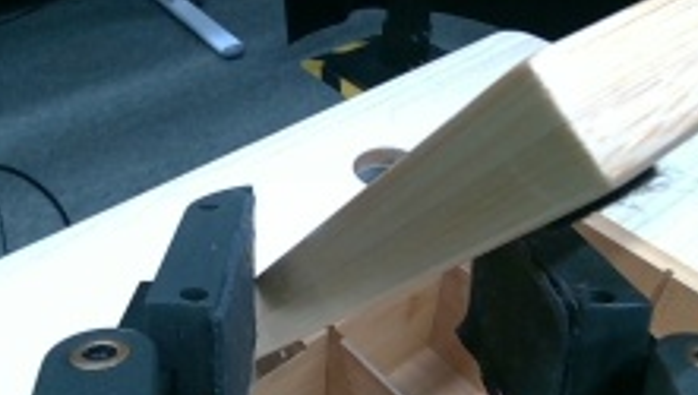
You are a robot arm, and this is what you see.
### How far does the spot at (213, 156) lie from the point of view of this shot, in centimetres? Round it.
about 155 cm

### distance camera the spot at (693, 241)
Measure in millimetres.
about 439 mm

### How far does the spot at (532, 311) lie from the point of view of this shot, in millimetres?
about 86 mm

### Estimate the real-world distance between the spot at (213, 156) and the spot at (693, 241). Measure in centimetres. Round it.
about 124 cm

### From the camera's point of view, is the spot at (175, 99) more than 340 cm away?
no

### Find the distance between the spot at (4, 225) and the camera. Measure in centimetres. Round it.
about 134 cm

